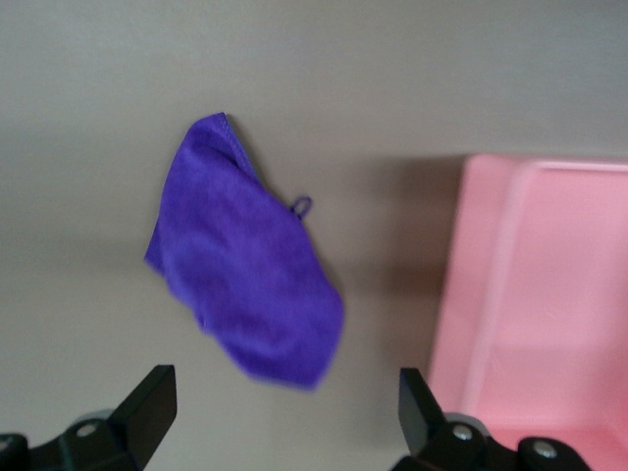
[request] distance camera the pink bin @ (531, 353)
Report lengths in centimetres. Round it.
[reply] 39 cm
[request] Tell me how far the end effector's fingertips are from the cloth @ (232, 252). Report lengths in centimetres. Round it.
[reply] 18 cm
[request] Tell me whether the pink bin @ (531, 353) is left or right of the end effector.
[reply] Right
